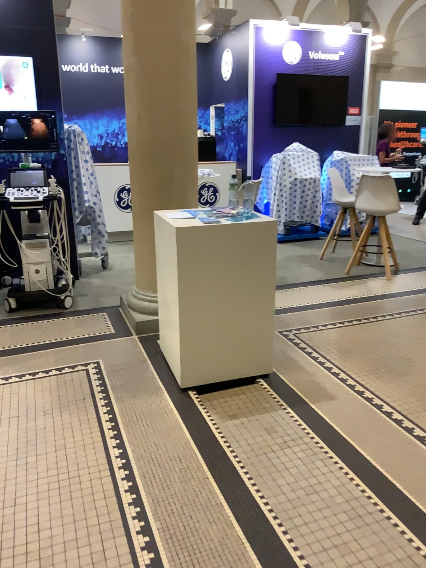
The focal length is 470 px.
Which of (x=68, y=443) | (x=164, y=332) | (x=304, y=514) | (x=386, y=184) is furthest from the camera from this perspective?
(x=386, y=184)

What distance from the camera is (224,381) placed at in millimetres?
2879

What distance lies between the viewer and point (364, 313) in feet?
13.0

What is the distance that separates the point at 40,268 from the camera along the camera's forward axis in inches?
169

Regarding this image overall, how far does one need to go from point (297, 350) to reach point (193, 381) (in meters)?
0.89

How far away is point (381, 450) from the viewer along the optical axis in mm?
2242

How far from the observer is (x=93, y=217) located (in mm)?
4980

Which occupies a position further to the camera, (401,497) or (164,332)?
(164,332)

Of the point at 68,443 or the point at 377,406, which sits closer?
the point at 68,443

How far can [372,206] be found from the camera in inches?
190

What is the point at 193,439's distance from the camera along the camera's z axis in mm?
2340

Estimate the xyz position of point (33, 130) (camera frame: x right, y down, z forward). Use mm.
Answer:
(-1521, -1249, 4016)

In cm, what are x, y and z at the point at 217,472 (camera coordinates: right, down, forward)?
(2, 87, 211)

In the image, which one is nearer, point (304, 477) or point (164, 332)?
point (304, 477)

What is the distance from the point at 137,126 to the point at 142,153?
0.60ft

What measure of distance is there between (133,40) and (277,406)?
8.27 feet

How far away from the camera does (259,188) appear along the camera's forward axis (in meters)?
3.11

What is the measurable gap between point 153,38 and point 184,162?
853 mm

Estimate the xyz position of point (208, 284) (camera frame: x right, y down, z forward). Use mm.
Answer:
(-20, 35, 2658)

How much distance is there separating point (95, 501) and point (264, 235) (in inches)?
62.2

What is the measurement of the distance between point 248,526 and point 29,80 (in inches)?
163

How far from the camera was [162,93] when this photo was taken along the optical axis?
10.9 ft

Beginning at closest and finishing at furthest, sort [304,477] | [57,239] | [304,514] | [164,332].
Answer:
1. [304,514]
2. [304,477]
3. [164,332]
4. [57,239]
